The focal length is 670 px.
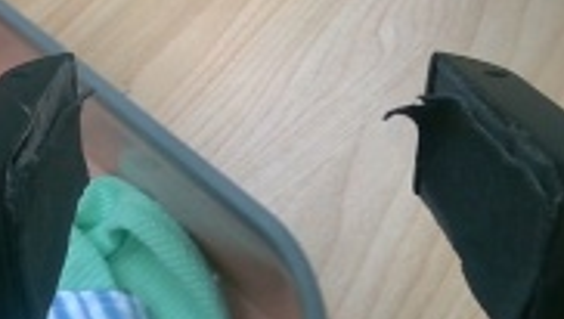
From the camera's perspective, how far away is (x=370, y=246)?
0.251 m

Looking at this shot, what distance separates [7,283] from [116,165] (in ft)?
0.559

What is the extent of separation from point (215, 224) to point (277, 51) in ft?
0.402

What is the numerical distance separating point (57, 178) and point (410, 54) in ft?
0.717

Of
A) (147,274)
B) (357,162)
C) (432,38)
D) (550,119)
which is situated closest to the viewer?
(550,119)

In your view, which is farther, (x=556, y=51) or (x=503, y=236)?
(x=556, y=51)

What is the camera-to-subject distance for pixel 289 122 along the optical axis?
280 mm

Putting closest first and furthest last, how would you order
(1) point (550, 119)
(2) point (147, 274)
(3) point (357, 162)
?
(1) point (550, 119), (2) point (147, 274), (3) point (357, 162)

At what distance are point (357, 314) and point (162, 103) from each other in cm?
12.2

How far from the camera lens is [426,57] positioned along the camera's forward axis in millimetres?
286

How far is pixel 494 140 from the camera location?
9.2 cm

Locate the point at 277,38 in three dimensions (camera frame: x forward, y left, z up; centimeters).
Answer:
(30.1, 0.3, 5.5)

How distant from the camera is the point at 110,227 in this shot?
0.779 ft

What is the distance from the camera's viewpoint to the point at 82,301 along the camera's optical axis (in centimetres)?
22.3

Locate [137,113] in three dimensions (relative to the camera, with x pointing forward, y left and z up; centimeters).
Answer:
(19.0, 4.2, 1.3)

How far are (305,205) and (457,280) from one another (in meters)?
0.059

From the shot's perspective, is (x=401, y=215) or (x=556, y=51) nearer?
(x=401, y=215)

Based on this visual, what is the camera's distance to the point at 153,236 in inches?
9.21

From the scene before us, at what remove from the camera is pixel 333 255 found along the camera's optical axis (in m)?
0.251

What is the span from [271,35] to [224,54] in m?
0.023

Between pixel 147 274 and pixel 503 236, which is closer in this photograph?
pixel 503 236

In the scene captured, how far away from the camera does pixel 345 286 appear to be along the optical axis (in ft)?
0.807

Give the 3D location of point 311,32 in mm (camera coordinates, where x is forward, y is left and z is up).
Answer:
(300, -12, 57)
